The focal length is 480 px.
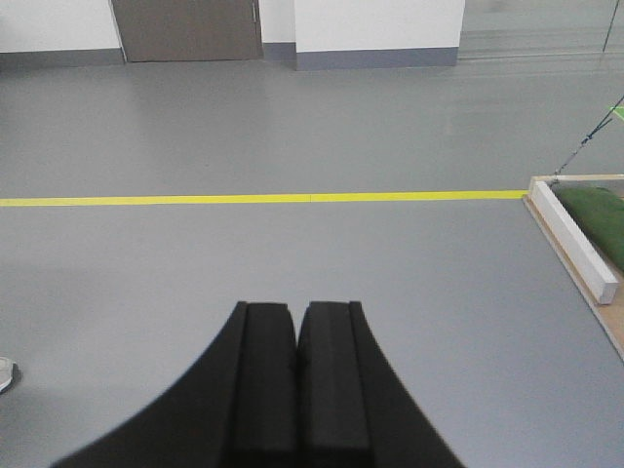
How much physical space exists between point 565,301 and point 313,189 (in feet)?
2.939

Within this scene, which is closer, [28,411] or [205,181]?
[28,411]

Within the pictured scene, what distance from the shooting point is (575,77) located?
2586 millimetres

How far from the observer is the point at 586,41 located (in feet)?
9.486

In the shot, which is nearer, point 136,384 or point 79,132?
point 136,384

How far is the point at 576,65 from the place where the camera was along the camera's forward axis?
2.727m

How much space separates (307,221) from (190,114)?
44.50 inches

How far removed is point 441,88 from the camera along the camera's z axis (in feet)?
8.406

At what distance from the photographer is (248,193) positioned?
181.1 centimetres

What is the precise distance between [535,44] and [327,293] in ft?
7.829

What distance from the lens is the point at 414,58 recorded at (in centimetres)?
283.8

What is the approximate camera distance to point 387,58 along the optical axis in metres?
2.847

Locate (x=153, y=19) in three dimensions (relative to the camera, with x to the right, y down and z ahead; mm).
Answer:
(-926, -1214, 3055)

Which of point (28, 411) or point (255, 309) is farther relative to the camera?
point (28, 411)

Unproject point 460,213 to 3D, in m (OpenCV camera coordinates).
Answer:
(0.540, 0.004, 1.633)

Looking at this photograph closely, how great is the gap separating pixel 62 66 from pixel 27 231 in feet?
6.491

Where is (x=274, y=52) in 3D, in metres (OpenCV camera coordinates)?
(-0.167, -1.018, 3.079)

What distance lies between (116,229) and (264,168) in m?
0.620

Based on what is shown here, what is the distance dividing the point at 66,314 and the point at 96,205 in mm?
560

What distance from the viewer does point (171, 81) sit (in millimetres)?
2883

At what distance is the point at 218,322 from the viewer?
1268 millimetres

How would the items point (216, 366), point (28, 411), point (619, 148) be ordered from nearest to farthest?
point (216, 366) → point (28, 411) → point (619, 148)

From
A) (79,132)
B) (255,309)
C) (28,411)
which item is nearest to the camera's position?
(255,309)
